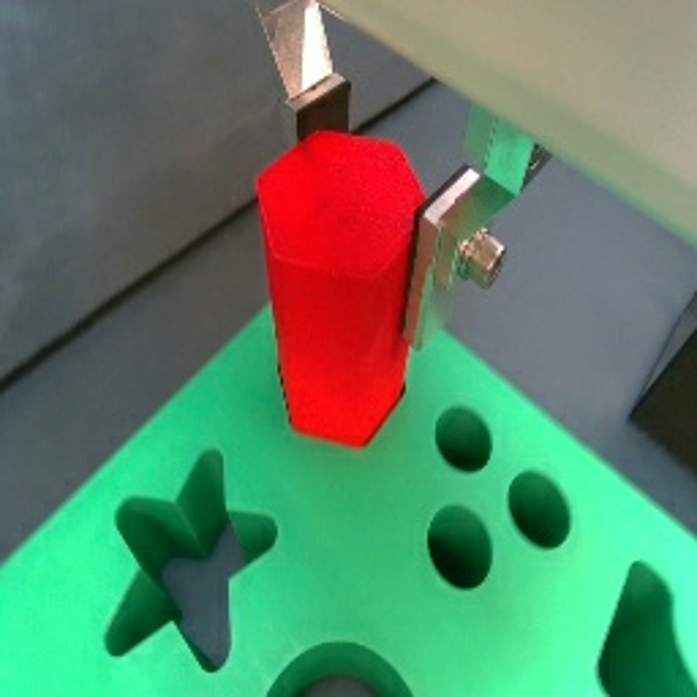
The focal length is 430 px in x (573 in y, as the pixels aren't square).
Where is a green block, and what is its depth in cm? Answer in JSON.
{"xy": [472, 545], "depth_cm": 15.4}
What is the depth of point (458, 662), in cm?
12.5
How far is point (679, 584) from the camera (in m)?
0.139
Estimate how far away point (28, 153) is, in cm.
22.9
